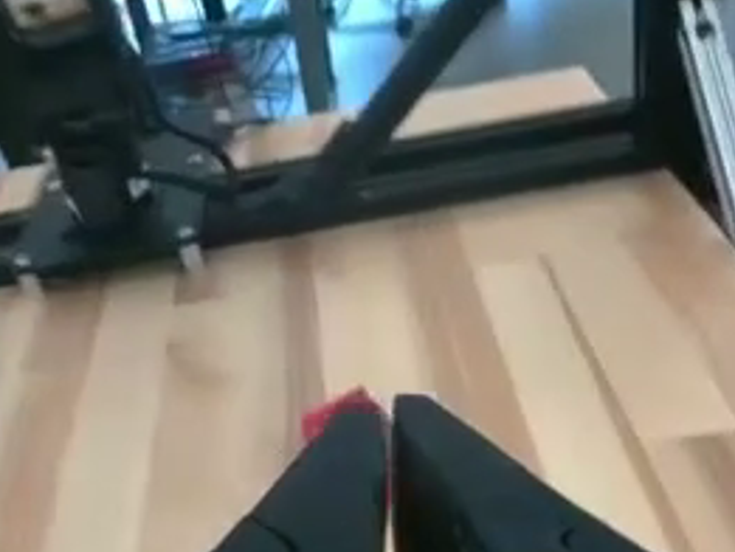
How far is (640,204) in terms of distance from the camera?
56.2 cm

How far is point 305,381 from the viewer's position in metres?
0.466

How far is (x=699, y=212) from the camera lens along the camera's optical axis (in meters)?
0.546

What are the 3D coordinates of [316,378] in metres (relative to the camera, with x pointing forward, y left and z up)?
(0.467, 0.027, -0.053)

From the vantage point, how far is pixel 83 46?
26.0cm

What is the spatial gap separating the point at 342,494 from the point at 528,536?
0.053ft

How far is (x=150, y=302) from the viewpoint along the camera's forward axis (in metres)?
0.549

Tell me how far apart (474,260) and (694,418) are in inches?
6.62

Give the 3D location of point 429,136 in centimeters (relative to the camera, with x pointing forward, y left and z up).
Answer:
(63.7, -4.2, 9.6)

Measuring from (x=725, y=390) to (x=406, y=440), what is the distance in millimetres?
366

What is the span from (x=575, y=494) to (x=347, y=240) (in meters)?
0.245

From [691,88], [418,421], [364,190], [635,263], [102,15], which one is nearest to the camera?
[418,421]

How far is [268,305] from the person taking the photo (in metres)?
0.531

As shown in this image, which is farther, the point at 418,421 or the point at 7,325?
the point at 7,325

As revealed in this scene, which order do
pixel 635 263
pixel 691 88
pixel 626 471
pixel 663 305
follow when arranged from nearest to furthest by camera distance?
pixel 626 471
pixel 663 305
pixel 635 263
pixel 691 88

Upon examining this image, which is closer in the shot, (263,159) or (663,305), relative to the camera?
(663,305)

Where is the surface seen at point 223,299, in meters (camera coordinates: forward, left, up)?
(0.541, 0.086, -0.014)

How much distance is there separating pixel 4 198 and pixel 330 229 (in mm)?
288

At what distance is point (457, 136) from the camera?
0.631 metres

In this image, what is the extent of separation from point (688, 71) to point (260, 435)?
0.322 m

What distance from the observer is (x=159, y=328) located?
52.7 centimetres

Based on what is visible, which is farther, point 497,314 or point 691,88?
point 691,88

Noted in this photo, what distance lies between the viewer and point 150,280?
572 millimetres
